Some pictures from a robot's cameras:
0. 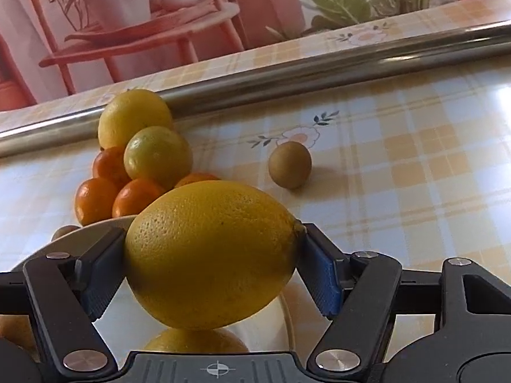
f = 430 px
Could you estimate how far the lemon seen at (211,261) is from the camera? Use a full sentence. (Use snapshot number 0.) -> Relative to the camera, the lemon seen at (211,261) sits at a depth of 0.114 m.
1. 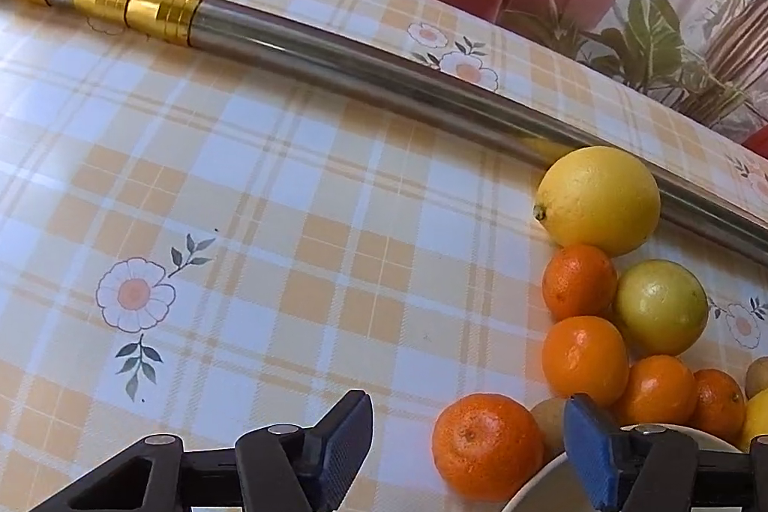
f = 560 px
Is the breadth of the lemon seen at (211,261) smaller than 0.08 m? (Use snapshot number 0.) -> yep
